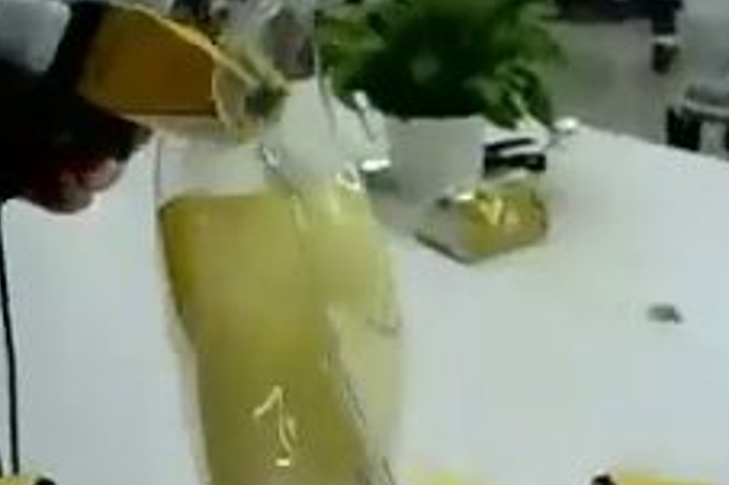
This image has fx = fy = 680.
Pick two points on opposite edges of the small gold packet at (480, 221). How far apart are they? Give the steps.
Physical span ≈ 15.8 cm
Opposite edges: (424, 240), (545, 200)
Span in pixels = sqrt((545 - 424)^2 + (240 - 200)^2) = 127 px
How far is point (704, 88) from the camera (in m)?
3.022
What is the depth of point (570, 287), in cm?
68.6
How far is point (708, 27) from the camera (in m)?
2.948
